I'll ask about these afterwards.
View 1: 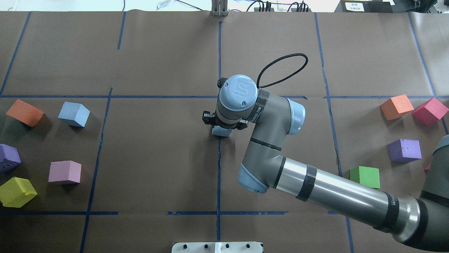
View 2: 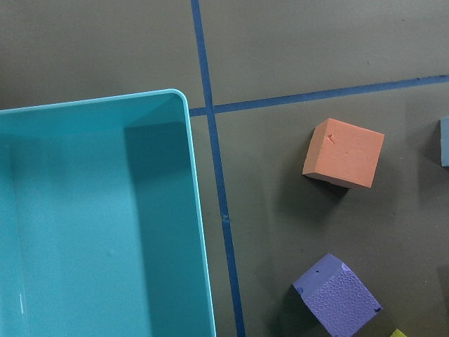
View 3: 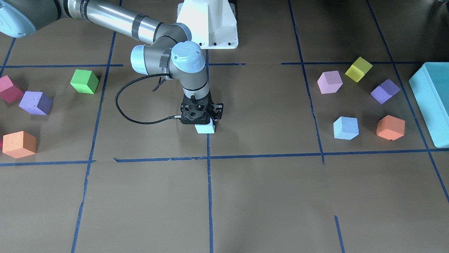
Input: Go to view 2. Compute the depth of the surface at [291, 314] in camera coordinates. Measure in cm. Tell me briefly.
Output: It's roughly 39.6 cm from the lens.
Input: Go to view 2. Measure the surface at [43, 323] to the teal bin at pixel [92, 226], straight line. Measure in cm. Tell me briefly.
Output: They're about 13.0 cm apart.
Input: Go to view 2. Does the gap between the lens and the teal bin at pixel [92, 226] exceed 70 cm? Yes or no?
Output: No
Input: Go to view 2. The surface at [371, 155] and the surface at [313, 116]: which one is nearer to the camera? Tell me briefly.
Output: The surface at [371, 155], it seems.
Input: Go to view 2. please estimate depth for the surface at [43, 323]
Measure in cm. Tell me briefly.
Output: The surface at [43, 323] sits about 39.0 cm away.
